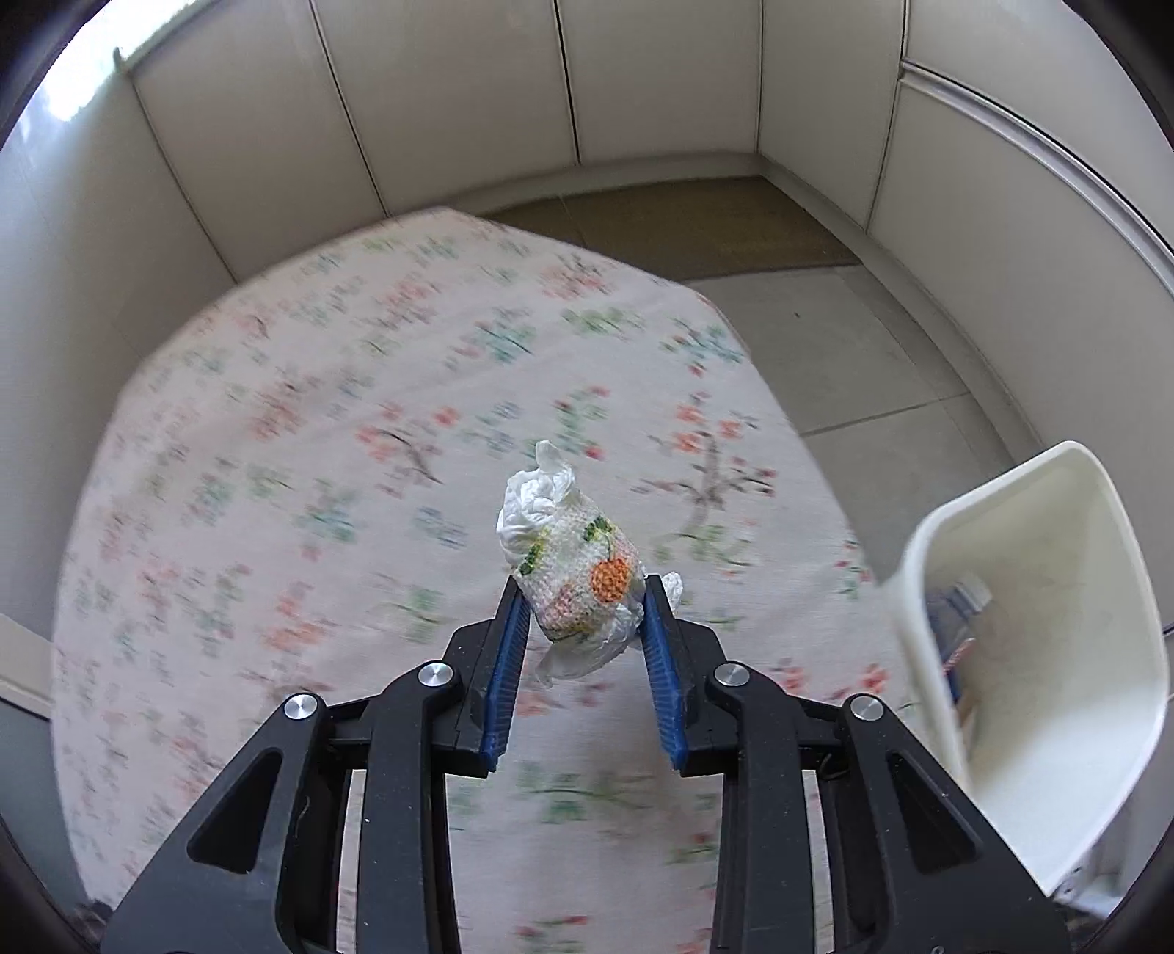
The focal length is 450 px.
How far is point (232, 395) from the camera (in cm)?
23.7
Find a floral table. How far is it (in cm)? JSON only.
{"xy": [257, 456], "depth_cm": 21.3}
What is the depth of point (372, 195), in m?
0.69
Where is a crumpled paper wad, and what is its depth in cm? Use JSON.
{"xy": [577, 569], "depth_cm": 10.1}
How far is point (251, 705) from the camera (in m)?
0.14
